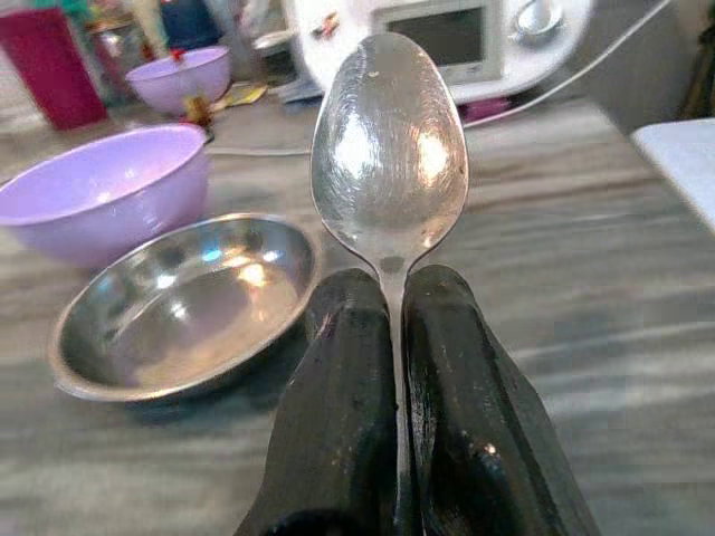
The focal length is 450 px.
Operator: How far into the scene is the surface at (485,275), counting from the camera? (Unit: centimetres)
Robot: Looks like 23.2cm.
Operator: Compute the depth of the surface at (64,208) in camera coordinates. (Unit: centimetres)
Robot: Roughly 31.8cm from the viewpoint.
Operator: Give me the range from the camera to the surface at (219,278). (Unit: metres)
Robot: I'd say 0.259m.
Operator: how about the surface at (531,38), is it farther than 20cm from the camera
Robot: Yes.
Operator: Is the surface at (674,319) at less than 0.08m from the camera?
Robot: No.
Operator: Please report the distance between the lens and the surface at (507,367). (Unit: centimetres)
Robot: Estimated at 6.5cm.
